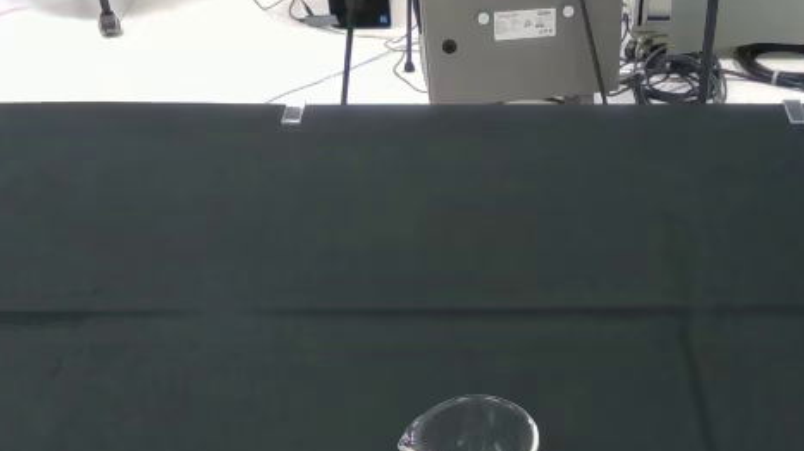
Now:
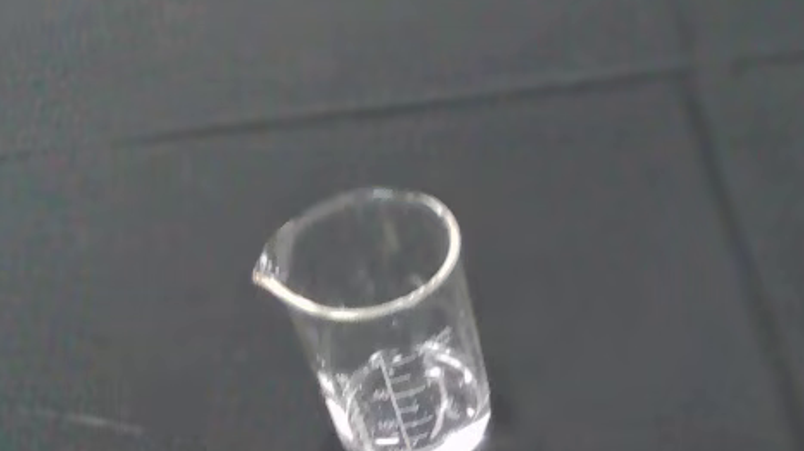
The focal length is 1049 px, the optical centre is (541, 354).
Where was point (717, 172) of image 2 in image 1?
[698, 392]
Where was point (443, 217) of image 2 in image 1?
[530, 424]
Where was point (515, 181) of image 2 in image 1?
[553, 381]
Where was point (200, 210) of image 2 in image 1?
[320, 376]
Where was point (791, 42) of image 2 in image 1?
[757, 297]
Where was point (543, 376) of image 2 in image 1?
out of view
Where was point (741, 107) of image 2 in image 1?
[718, 344]
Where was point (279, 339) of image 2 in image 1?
out of view
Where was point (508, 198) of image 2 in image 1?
[548, 393]
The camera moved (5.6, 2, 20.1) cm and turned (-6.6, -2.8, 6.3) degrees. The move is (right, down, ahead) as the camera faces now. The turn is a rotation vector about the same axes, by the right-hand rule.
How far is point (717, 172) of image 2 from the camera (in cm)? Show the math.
In image 1: (698, 392)
Lens distortion: small
With the camera's turn undone = (698, 392) rotated by (6.6, 2.8, -6.3) degrees = (748, 250)
Parallax in y = 250 − 172 = 78 px
Pixels from centre = 250 − 354 = -104 px
Depth = (focal length × move down − pixels from centre × move ahead) / parallax = (1049 × 2 − (-104) × 20.1) / 78 = (2098 − (-2090.4)) / 78 = 4188.4 / 78 = 53.7 cm
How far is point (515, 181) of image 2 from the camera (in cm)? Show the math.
In image 1: (553, 381)
Lens distortion: small
With the camera's turn undone = (553, 381) rotated by (6.6, 2.8, -6.3) degrees = (601, 256)
Parallax in x = 601 − 515 = 86 px
Pixels from centre = 601 − 541 = 60 px
Depth = (focal length × move right − pixels from centre × move ahead) / parallax = (1049 × 5.6 − 60 × 20.1) / 86 = (5874.4 − 1206) / 86 = 4668.4 / 86 = 54.3 cm
